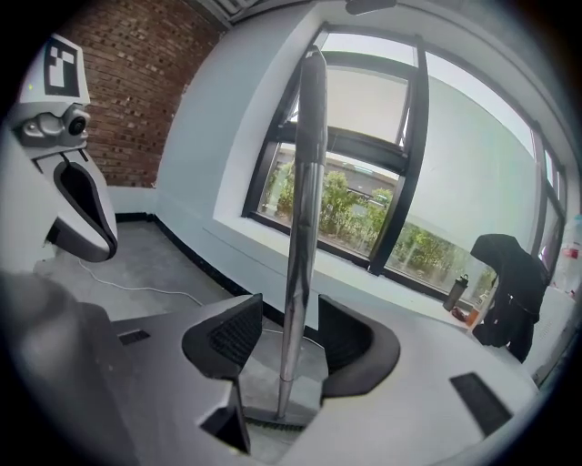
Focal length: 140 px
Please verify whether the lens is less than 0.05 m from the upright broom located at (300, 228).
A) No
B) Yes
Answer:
A
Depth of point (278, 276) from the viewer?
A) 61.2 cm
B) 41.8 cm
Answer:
A
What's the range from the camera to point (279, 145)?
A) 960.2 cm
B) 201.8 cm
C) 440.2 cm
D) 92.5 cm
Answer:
D
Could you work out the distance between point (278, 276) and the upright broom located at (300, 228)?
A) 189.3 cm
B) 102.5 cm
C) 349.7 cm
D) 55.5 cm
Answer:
D
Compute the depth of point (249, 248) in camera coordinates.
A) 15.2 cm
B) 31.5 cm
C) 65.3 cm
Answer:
C
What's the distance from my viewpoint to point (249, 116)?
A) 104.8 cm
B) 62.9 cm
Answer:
B
